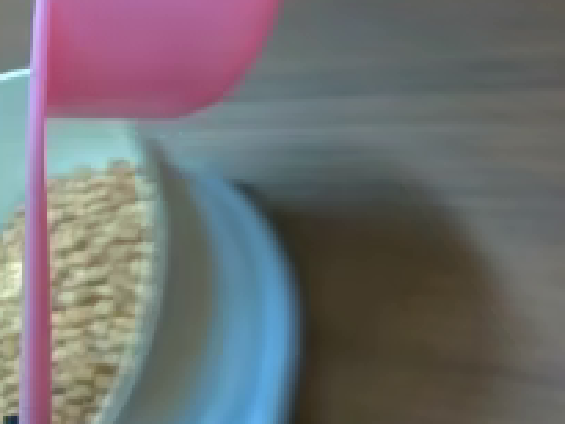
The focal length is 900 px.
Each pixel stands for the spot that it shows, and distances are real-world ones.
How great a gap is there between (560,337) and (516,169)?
0.059 m

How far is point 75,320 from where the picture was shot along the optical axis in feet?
1.122

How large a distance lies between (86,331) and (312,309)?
0.287ft

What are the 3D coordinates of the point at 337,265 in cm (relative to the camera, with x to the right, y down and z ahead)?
(1.9, 2.0, 36.3)

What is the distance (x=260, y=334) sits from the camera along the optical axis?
0.344 metres

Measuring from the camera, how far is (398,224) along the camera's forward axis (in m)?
0.354

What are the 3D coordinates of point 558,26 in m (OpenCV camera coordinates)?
(0.093, -0.066, 0.346)

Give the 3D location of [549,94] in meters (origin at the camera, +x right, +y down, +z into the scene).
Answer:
(0.088, -0.041, 0.340)

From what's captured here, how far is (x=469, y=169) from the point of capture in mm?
347

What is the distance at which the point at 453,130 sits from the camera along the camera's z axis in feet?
1.162

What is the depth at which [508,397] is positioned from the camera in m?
0.320

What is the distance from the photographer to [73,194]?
37.1 cm

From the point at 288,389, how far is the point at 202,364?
4.1cm

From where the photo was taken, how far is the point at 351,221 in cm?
36.5

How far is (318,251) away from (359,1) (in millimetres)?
108

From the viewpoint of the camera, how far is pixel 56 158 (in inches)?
14.75
